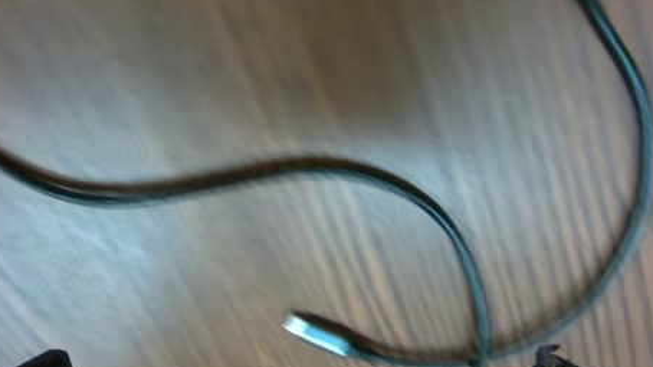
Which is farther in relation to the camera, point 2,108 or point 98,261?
point 98,261

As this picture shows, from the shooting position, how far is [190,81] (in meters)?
0.179

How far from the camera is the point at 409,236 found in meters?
0.201

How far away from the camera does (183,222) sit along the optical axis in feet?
0.653

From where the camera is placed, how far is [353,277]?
20.9 centimetres

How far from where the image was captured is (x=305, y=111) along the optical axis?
182mm

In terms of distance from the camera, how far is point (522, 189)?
193 mm

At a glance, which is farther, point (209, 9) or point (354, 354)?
point (354, 354)

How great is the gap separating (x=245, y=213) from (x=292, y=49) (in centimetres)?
7.0

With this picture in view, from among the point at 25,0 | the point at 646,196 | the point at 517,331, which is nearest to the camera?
the point at 25,0

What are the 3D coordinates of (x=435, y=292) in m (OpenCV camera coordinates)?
(0.049, 0.050, 0.212)

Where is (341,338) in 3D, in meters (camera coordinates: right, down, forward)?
(0.007, 0.074, 0.220)

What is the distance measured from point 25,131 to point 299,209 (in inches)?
4.59

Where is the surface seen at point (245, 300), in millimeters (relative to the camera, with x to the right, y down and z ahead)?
(-38, 54, 214)

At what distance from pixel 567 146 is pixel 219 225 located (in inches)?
5.69

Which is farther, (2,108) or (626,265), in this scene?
(626,265)

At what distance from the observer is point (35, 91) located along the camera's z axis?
179 millimetres

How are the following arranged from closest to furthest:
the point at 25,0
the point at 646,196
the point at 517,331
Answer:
1. the point at 25,0
2. the point at 646,196
3. the point at 517,331

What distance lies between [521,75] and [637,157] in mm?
59

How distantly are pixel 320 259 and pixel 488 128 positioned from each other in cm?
8.8

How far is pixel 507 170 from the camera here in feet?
0.625

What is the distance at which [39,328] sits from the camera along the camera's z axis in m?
0.220

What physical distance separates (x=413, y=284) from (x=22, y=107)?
18.0 cm
